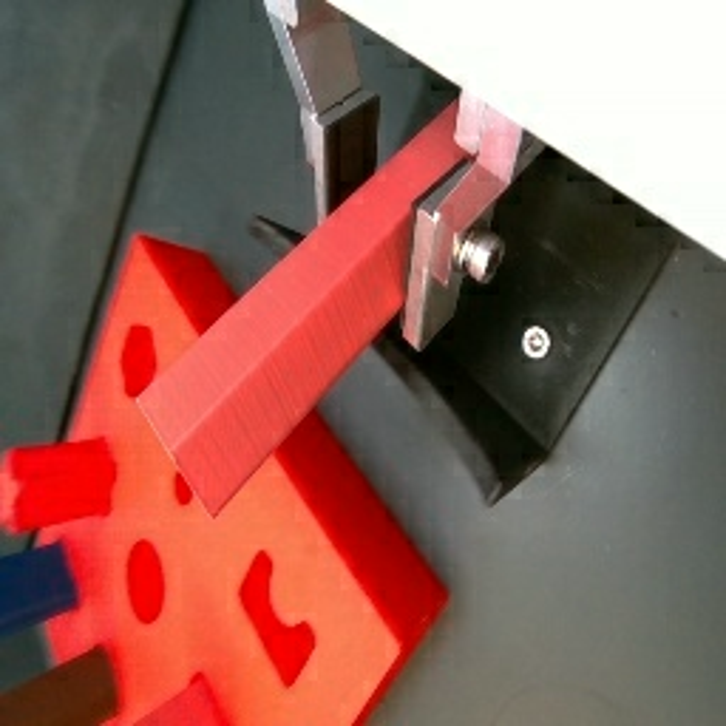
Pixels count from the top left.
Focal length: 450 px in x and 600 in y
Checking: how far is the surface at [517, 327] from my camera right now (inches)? approx. 7.2 in
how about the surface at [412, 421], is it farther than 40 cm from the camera nope
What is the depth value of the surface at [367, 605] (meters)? approx. 0.173 m
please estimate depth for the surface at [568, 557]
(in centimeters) approx. 17.8 cm
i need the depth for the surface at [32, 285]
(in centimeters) approx. 36.2 cm
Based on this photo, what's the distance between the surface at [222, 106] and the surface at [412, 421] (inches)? approx. 8.3 in
